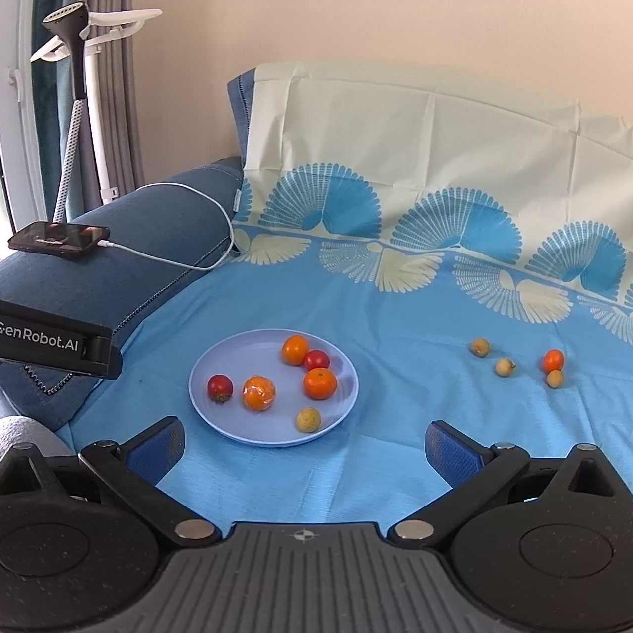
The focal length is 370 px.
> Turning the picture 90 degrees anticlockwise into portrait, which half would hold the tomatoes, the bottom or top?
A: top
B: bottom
B
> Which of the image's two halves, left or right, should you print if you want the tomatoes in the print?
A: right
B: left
B
